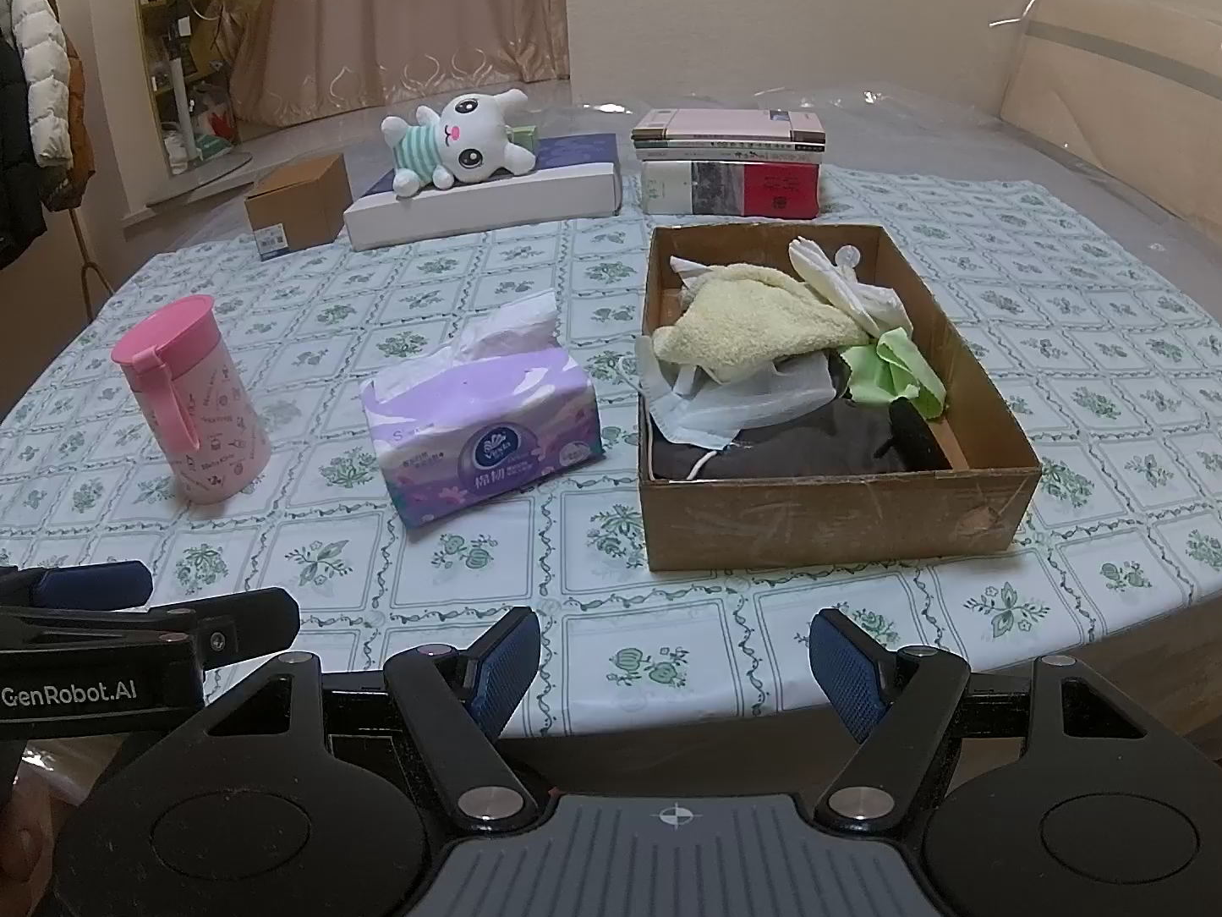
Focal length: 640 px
After a top-bottom mirror of this image, would the green cloth at (890, 370) sit in the left or right half?
Right.
In photo terms, if a rope tied to the brown cardboard box at (965, 512) is pulled rightwards, does the brown cardboard box at (965, 512) move away from the centre or toward the centre?
Away from the centre.
